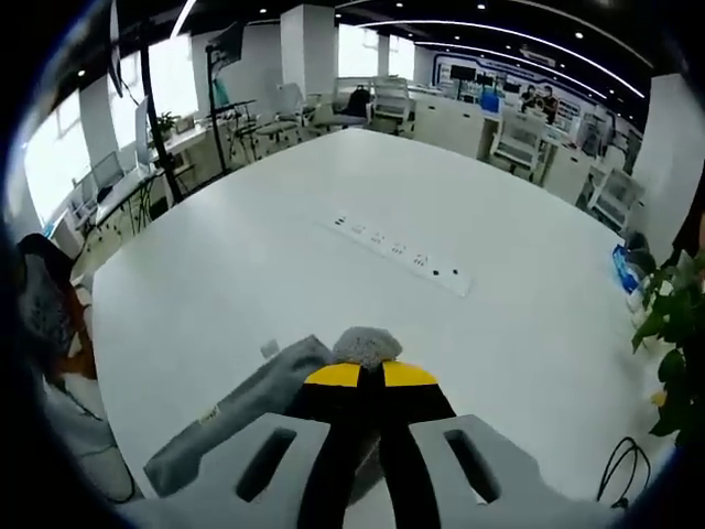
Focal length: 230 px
Figure out whether the spot at pixel column 285, row 241 or the spot at pixel column 418, row 304 is nearer the camera. spot at pixel column 418, row 304
How far is the spot at pixel column 271, row 219 from where the picture was taken? (in meters) Just the number. 0.44
Depth-wise, the spot at pixel column 294, row 81 or the spot at pixel column 383, row 62: which comes first? spot at pixel column 294, row 81
In terms of depth, which comes first from the camera: the spot at pixel column 344, row 125 or the spot at pixel column 468, row 95? spot at pixel column 344, row 125
